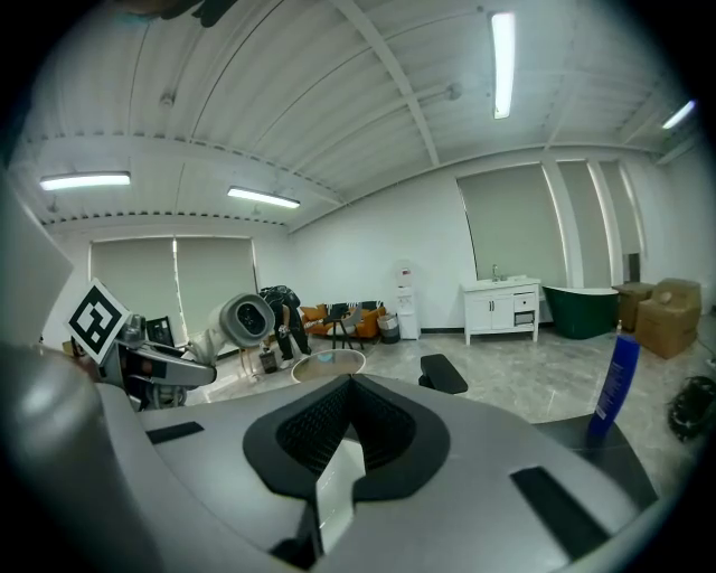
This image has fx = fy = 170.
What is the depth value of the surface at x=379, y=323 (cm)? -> 250.3 centimetres
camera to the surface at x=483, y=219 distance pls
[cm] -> 201.4 centimetres
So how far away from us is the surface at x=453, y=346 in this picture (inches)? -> 77.4 inches
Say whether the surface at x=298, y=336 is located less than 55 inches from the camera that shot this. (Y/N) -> N
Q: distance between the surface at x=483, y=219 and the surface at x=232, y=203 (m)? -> 3.997 metres
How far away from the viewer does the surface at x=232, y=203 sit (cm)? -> 229.4 centimetres
